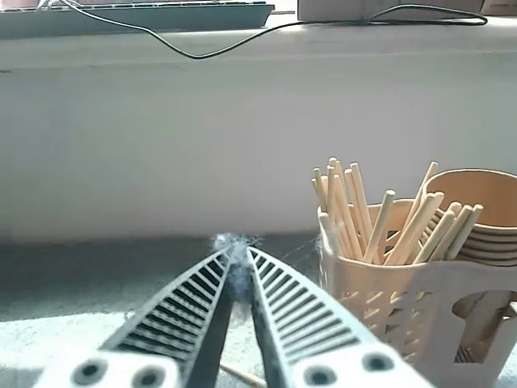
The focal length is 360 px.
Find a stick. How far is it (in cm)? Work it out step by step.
Pixel: (446, 222)
Edge pixels: (419, 263), (452, 211)
Apparent size = sqrt((452 - 419)^2 + (263 - 211)^2) = 62 px
Actual size: about 3.8 cm
Depth = focal length * actual size / apparent size = 360 * 3.8 / 62 = 22.1 cm
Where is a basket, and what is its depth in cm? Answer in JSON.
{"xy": [405, 303], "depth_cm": 23.6}
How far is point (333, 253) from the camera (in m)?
0.228
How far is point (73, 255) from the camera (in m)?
0.504
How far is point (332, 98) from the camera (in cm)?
42.8
